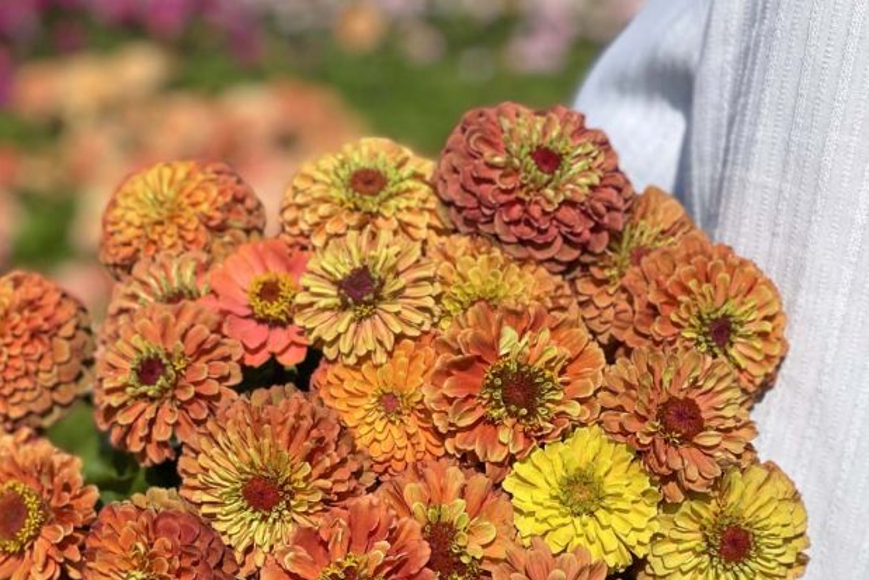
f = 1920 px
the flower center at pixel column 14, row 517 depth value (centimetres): 71
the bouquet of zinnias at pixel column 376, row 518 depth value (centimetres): 65
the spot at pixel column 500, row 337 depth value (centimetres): 67
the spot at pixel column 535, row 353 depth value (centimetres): 67
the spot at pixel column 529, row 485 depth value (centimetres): 67
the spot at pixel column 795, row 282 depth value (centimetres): 71
